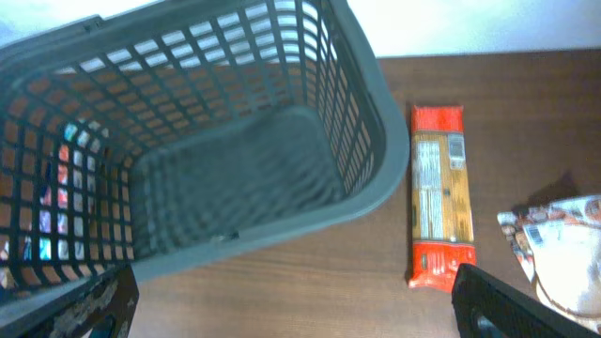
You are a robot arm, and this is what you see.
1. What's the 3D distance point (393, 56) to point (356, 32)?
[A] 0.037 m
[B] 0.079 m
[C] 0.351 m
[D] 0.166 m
C
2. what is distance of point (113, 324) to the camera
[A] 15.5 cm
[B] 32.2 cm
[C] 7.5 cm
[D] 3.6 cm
C
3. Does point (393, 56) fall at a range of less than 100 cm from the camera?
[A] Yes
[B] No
A
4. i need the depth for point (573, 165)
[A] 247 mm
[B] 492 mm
B
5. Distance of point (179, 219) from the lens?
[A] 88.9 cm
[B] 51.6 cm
B
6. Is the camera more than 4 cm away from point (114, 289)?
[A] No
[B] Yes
B
